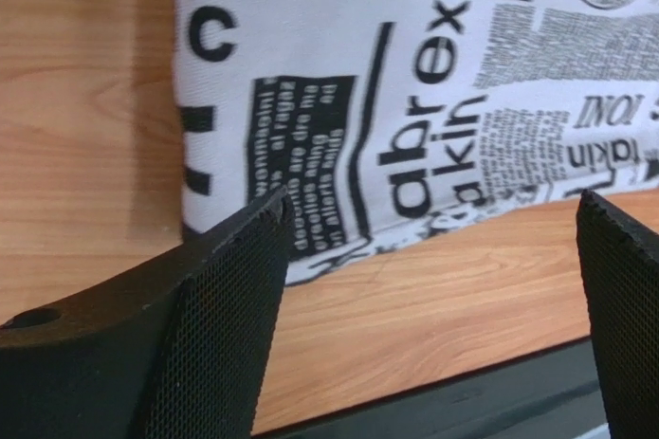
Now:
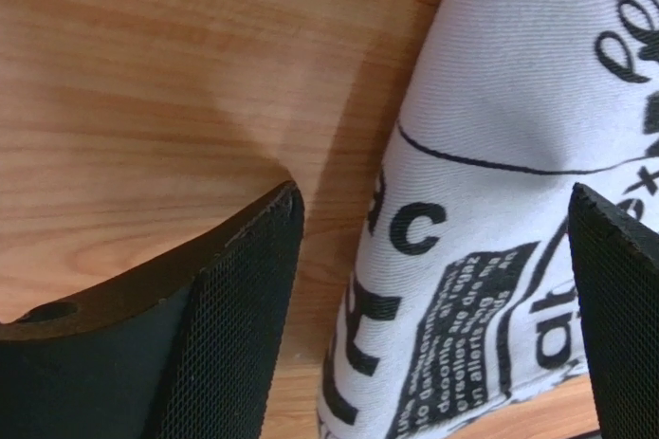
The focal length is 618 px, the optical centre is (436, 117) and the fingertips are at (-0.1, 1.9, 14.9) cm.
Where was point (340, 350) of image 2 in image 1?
[179, 179]
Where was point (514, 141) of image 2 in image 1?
out of view
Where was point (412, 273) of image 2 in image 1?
[219, 81]
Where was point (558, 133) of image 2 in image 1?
out of view
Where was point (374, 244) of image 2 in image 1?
[179, 59]
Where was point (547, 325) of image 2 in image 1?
[401, 178]
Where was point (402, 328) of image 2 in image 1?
[225, 142]
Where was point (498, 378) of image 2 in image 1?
[355, 223]
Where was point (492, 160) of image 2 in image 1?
out of view
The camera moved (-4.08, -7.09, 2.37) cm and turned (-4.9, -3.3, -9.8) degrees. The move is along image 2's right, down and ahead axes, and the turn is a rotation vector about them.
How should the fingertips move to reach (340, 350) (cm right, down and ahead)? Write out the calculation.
In image 1: (179, 179)
Lens distortion: small
Without the rotation = (179, 179) rotated by (4.9, 3.3, 9.8) degrees = (218, 85)
Parallax in y = 85 − 350 = -265 px
Pixels from centre = 85 − 117 = -32 px
Depth = (focal length × move down − pixels from centre × move ahead) ÷ parallax = (618 × (-7.09) − (-32) × 2.37) ÷ (-265) = (-4381.62 − (-75.84)) ÷ (-265) = -4305.78 ÷ (-265) = 16.2 cm
Right of the camera = (x − centre x) × depth ÷ focal length = (340 − 436) × 16.2 ÷ 618 = -2.5 cm
Down from the camera = (y − centre y) × depth ÷ focal length = (350 − 117) × 16.2 ÷ 618 = 6.1 cm
From the fingertips = (right, down, depth) − fingertips = (-2.5, 6.1, 16.2) − (-0.1, 1.9, 14.9) = (-2.4, 4.2, 1.3) cm
If I closed now, would that point be between the fingertips? no
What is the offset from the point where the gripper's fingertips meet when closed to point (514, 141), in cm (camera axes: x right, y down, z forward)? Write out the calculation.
In image 1: out of view, so can't triangulate
Estimated depth ≈ 13.8 cm
Right of the camera = (x − centre x) × depth ÷ focal length = (514 − 436) × 13.8 ÷ 618 = 1.7 cm
Down from the camera = (y − centre y) × depth ÷ focal length = (141 − 117) × 13.8 ÷ 618 = 0.5 cm
From the fingertips = (right, down, depth) − fingertips = (1.7, 0.5, 13.8) − (-0.1, 1.9, 14.9) = (1.8, -1.4, -1.1) cm
If I closed now, would that point be between the fingertips? maybe
